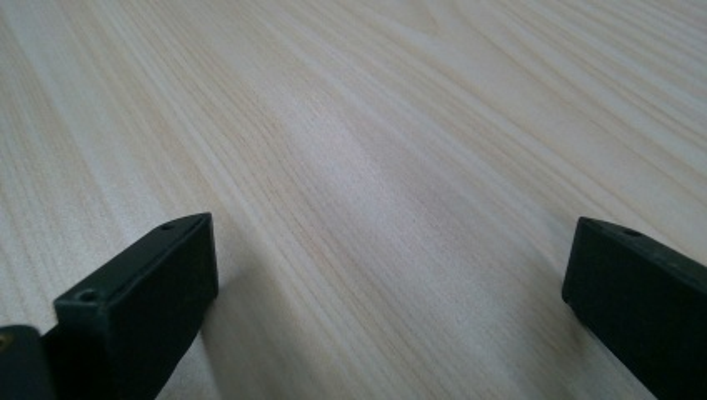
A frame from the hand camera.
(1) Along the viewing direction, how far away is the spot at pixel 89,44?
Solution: 0.142 m
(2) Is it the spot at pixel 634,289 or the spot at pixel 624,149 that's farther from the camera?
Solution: the spot at pixel 624,149
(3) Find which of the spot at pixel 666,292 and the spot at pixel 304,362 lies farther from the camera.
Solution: the spot at pixel 304,362
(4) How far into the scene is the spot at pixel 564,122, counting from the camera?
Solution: 0.123 m
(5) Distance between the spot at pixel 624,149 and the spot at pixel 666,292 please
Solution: 0.075 m
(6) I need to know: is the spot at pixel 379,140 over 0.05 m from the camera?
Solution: yes
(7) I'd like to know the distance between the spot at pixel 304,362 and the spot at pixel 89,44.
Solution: 0.147 m
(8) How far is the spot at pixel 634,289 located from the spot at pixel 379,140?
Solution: 0.077 m
